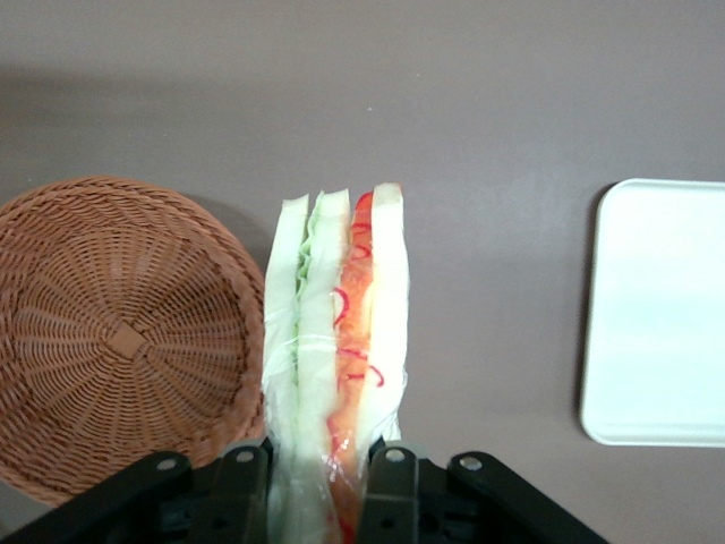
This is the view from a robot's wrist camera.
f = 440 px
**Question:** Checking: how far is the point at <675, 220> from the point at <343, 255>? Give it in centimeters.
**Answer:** approx 42.6 centimeters

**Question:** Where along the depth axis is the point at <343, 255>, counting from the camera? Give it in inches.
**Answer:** 5.9 inches, roughly.

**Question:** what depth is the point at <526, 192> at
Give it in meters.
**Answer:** Estimated at 0.426 meters.

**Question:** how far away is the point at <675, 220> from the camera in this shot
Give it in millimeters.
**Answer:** The depth is 432 millimeters.

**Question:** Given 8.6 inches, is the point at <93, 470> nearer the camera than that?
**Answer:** no

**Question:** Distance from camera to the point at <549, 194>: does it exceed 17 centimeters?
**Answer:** yes

